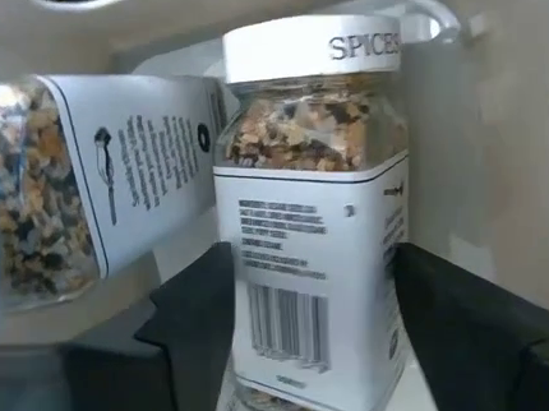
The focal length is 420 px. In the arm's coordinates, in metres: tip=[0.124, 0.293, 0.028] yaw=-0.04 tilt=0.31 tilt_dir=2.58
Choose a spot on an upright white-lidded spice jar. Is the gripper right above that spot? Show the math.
Upright white-lidded spice jar: pixel (310, 204)
Where the gripper would land: (313, 267)
Offset right in the image ≈ 0.002 m
Offset up in the image ≈ 0.021 m
Image right, in the arm's axes = (cos(yaw), sin(yaw)) = (cos(-0.04), sin(-0.04)) = (0.999, -0.040)
Image up, in the arm's axes = (-sin(yaw), cos(yaw)) = (0.040, 0.999)
Move = offset right × image right + offset up × image up = 0.002 × (0.999, -0.040) + 0.021 × (0.040, 0.999) = (0.003, 0.021) m
Goal = tip + move = (0.124, 0.293) + (0.003, 0.021) = (0.127, 0.314) m
Distance to move = √(0.003² + 0.021²) = 0.021 m
Lined up (within 0.02 m)? 0.021 ≥ 0.02, so no
